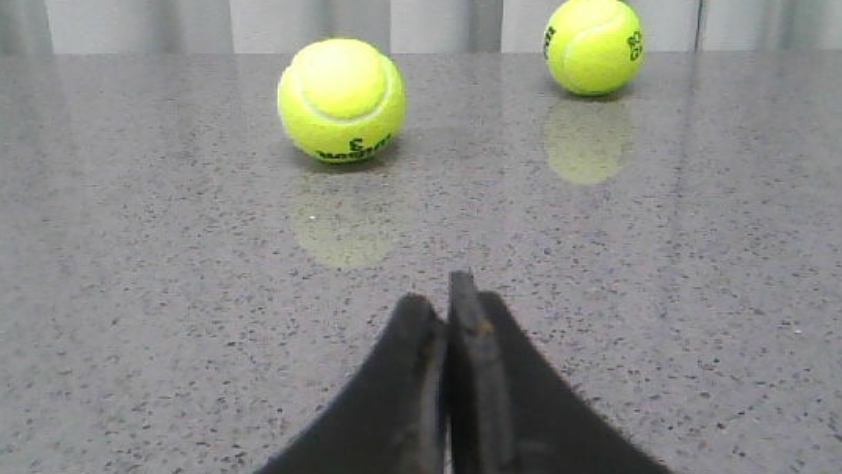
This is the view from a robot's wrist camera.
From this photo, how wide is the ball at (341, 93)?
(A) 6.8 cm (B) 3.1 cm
A
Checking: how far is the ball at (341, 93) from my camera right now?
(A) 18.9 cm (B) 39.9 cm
B
